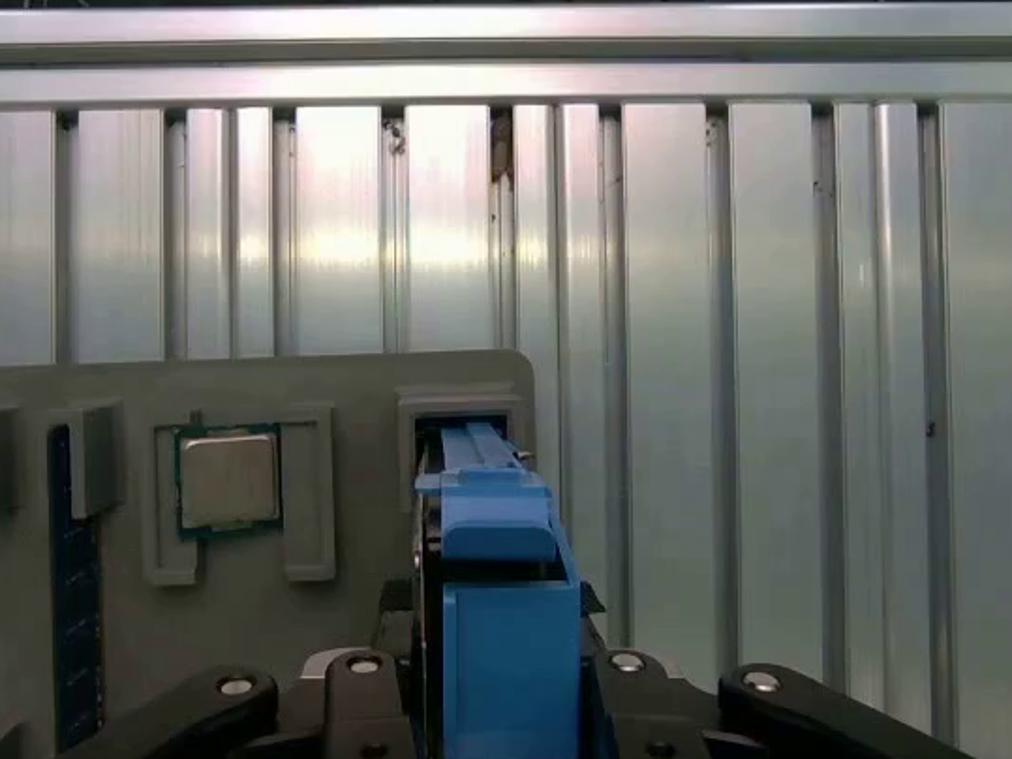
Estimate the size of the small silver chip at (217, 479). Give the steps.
Physical size: about 3.2 cm
Opposite edges: (180, 482), (276, 476)
Apparent size = sqrt((276 - 180)^2 + (482 - 476)^2) = 96 px
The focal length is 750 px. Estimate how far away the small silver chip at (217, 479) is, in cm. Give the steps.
Distance = focal length * physical size / apparent size = 750 * 3.2 / 96 = 25.0 cm
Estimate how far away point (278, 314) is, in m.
0.28
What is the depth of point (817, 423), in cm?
27.4
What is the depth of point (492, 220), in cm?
27.8
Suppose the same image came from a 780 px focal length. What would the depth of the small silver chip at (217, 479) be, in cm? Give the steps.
Distance = focal length * physical size / apparent size = 780 * 3.2 / 96 = 26.0 cm
